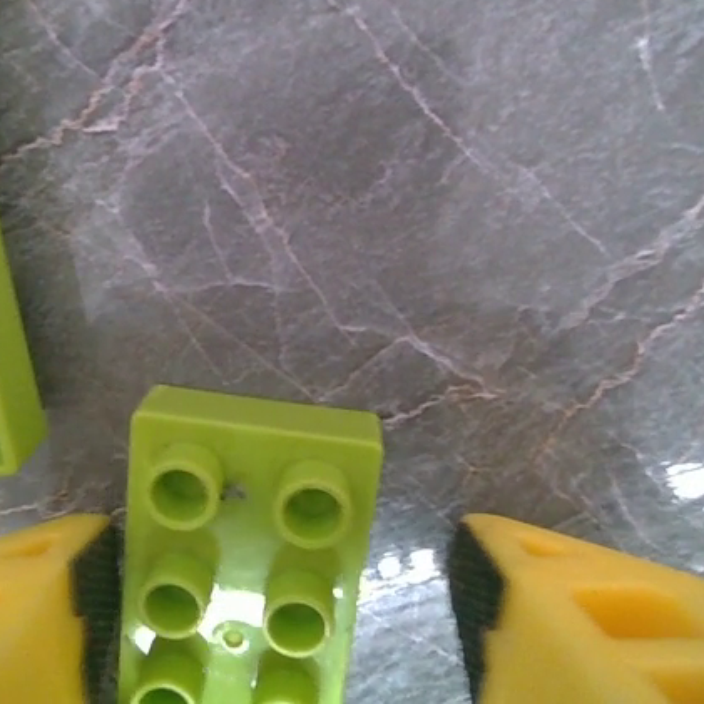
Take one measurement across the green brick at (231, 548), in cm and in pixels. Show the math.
Actual span ≈ 3.1 cm
Opposite edges: (125, 544), (364, 555)
Span in pixels = √((364 - 125)² + (555 - 544)²) = 239 px
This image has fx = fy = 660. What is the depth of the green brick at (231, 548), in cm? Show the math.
Depth = focal length × actual span / span in pixels = 660 × 3.1 / 239 = 8.6 cm
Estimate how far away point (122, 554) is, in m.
0.095
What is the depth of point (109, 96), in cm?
8.1
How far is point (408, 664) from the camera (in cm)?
9.9
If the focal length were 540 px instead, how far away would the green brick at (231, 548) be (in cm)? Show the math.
Depth = focal length × actual span / span in pixels = 540 × 3.1 / 239 = 7.0 cm
